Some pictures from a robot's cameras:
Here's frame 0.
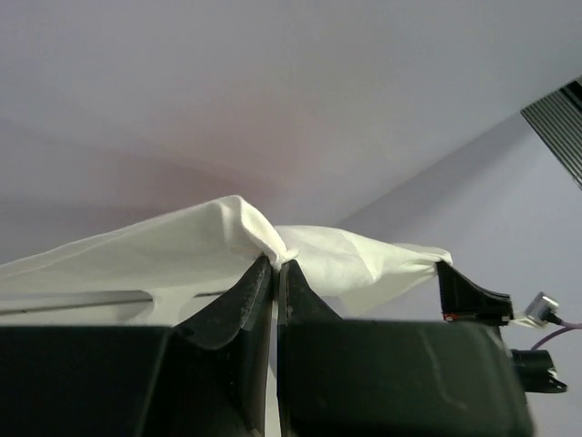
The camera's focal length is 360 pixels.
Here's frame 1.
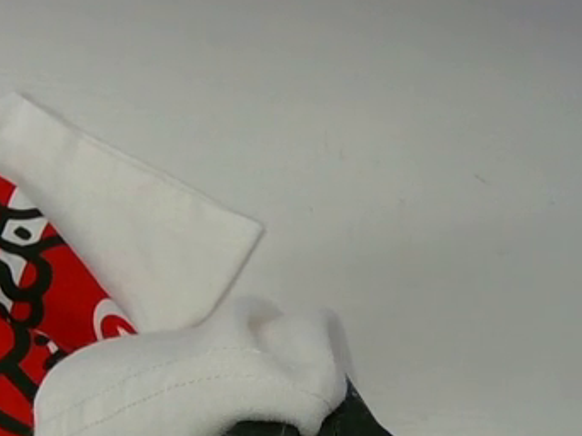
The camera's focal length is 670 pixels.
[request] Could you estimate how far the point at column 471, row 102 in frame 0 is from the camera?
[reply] The point at column 471, row 102 in frame 0 sits about 0.682 m away.
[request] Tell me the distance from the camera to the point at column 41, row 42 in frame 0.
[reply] I'd estimate 0.261 m.
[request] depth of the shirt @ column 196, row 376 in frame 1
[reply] It's 0.124 m away.
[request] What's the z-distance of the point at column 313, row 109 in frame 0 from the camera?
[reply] About 0.470 m.
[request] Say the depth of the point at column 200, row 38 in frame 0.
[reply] Maybe 0.316 m.
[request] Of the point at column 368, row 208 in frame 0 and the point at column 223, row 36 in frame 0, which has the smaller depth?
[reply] The nearer one is the point at column 223, row 36 in frame 0.
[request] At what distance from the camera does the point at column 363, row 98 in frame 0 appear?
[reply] It's 0.506 m away.
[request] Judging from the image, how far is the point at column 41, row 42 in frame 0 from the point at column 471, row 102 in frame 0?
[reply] About 0.692 m apart.
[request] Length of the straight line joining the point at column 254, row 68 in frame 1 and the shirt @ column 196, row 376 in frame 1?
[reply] ~0.345 m
